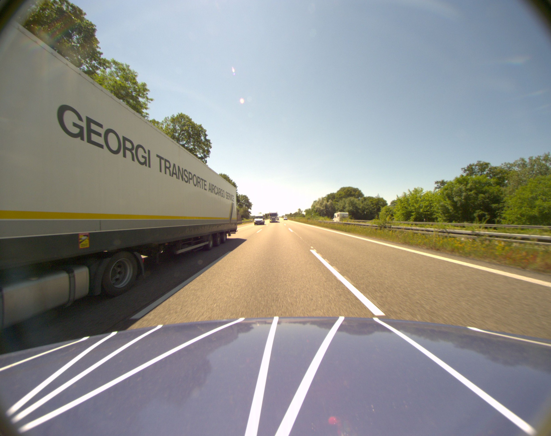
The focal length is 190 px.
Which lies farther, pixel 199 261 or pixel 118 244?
pixel 199 261

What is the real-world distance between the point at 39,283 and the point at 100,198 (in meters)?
1.52

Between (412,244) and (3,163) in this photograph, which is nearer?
(3,163)

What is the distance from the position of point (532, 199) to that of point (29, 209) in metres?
42.8

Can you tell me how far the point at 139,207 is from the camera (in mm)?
4578

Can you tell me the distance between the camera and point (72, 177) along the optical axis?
121 inches

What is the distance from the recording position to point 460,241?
7.86 m

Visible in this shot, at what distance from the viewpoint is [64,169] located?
117 inches

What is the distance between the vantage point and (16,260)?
2361 mm

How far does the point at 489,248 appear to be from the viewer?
661 cm

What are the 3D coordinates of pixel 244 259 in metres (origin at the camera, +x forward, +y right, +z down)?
(7.90, -1.33, 1.60)

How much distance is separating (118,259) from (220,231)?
690 centimetres

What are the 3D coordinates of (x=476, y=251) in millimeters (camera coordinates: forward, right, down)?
(6670, 6890, 1091)

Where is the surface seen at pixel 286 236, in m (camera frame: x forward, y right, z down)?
(16.44, 0.85, 1.39)

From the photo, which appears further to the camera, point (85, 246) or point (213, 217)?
point (213, 217)

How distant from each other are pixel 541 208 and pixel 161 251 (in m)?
39.4

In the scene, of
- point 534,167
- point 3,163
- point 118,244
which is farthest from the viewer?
point 534,167

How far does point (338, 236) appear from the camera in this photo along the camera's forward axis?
50.1 feet

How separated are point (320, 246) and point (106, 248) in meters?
8.89

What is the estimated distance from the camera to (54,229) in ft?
9.26

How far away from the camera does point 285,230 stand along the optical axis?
24408mm

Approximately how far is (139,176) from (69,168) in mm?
1555

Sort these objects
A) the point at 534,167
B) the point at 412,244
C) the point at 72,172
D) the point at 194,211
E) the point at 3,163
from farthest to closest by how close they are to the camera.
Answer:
the point at 534,167, the point at 412,244, the point at 194,211, the point at 72,172, the point at 3,163
